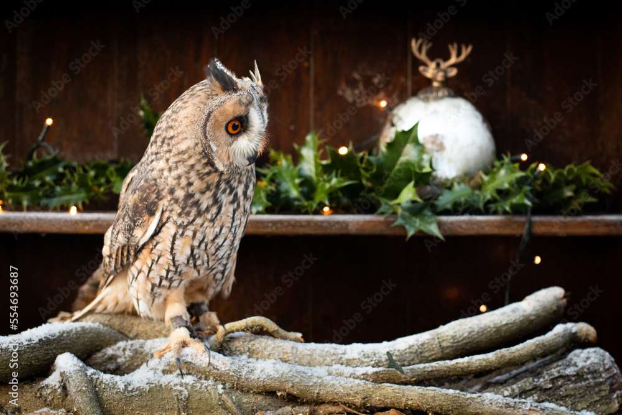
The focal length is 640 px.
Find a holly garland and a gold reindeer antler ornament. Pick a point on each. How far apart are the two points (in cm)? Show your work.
Holly garland: at (413, 185), depth ≈ 78.4 cm
Gold reindeer antler ornament: at (438, 68), depth ≈ 89.8 cm
Gap across the image ≈ 17.6 cm
Depth gap = 89.8 - 78.4 = 11.4 cm
Straight-line distance = √(gap across the image² + depth gap²) = √(17.6² + 11.4²) = 21.0 cm
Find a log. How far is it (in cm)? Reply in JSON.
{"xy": [418, 344], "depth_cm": 69.1}
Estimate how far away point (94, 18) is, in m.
0.97
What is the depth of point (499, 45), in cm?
97.4
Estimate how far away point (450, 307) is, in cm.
99.3
